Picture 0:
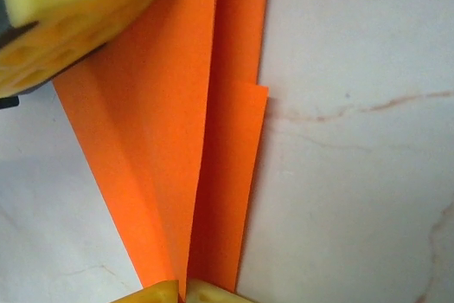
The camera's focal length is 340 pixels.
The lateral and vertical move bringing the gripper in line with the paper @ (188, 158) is 0.1 centimeters right and 3.8 centimeters up.
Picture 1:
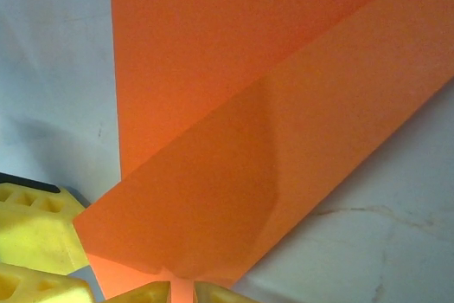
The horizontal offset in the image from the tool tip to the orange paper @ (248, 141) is 1.6 centimeters right.
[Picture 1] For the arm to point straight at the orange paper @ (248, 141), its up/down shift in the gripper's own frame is 4.3 centimeters up.
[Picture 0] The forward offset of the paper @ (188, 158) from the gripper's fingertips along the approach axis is 0.8 centimeters.
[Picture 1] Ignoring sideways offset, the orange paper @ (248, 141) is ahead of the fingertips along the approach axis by 0.8 centimeters.
